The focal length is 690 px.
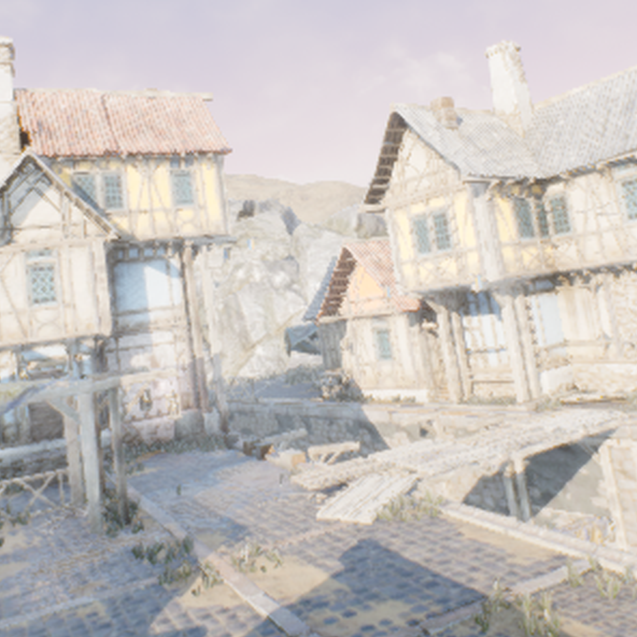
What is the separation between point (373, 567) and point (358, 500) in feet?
9.88

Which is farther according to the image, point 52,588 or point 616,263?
point 616,263

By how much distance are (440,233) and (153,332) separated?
1022cm

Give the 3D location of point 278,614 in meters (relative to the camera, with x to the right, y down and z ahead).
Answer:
(-0.55, 3.68, 9.44)

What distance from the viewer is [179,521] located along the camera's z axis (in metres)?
14.5

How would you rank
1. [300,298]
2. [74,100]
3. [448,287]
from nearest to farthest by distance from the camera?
[448,287] < [74,100] < [300,298]

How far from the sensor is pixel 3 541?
566 inches

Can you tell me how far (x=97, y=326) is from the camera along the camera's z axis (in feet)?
71.5

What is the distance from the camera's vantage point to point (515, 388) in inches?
864

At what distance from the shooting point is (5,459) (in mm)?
20698

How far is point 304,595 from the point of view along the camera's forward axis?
10.1 m

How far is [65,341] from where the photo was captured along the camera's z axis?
66.5ft

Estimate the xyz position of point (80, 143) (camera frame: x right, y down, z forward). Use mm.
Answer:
(-8092, -6029, 22328)

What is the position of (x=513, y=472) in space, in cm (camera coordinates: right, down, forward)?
(555, 422, 2104)

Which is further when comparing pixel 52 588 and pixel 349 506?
pixel 349 506

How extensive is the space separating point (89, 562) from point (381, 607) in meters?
5.84

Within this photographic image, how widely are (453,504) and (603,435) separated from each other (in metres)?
7.25

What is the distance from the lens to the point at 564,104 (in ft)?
76.1

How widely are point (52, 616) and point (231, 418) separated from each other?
23.6 metres

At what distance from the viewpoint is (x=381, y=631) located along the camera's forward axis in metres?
8.77

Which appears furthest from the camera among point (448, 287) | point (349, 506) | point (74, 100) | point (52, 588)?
point (74, 100)

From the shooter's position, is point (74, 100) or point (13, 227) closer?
point (13, 227)

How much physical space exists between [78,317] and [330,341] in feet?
49.2
